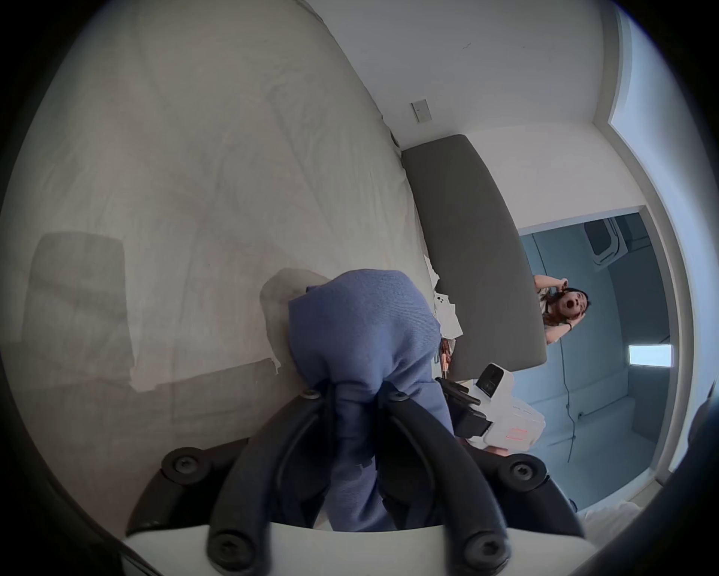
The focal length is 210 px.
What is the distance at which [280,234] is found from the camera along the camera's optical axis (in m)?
0.109

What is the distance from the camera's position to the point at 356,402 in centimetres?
9.0

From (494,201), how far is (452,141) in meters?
0.569

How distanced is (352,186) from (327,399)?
0.723ft

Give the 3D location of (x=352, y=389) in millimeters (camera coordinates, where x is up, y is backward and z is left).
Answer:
(-46, -91, 3)

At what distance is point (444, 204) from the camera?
1.064 m

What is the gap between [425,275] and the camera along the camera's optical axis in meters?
0.741

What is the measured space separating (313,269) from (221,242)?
64 millimetres

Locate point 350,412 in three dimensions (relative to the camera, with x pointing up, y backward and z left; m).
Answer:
(-0.057, -0.087, 0.004)

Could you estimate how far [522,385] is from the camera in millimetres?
2975

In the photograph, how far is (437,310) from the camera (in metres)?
0.888

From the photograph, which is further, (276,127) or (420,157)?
(420,157)

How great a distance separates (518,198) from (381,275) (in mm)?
1319

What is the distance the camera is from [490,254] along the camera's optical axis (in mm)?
901

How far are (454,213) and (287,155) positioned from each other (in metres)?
1.106

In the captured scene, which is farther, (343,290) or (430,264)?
(430,264)

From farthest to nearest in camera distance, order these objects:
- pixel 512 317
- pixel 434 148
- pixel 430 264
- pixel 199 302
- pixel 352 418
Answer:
1. pixel 434 148
2. pixel 430 264
3. pixel 512 317
4. pixel 352 418
5. pixel 199 302

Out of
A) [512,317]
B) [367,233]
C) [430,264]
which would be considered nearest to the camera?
[367,233]

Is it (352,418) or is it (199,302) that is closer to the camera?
(199,302)

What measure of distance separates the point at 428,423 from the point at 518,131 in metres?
1.862

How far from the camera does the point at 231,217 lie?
0.262ft

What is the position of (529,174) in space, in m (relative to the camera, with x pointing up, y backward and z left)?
(0.705, -0.913, -1.045)

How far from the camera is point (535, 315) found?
745 millimetres
